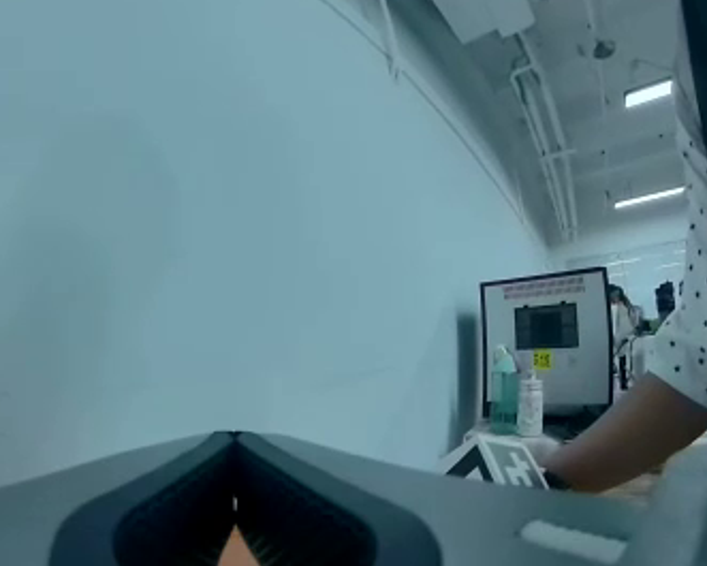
1. Depth ordering question: pixel 240,406 in front of pixel 276,127 relative to the camera? Format: JSON
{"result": true}
2. Find which of pixel 364,193 and pixel 295,193 lies farther from the camera. Format: JSON
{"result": "pixel 364,193"}
3. Tell me how far it is between pixel 355,22 and pixel 276,127. Use centimeters. Format: JSON
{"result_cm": 82.0}
4. Does pixel 67,161 or pixel 355,22 sit farther from the camera? Format: JSON
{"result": "pixel 355,22"}
5. What distance is pixel 449,118 from the camera at? Use centimeters. Format: JSON
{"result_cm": 177.4}
6. I'm wondering how far pixel 240,406 is from pixel 67,161. Use centimeters. Format: JSON
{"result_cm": 44.4}
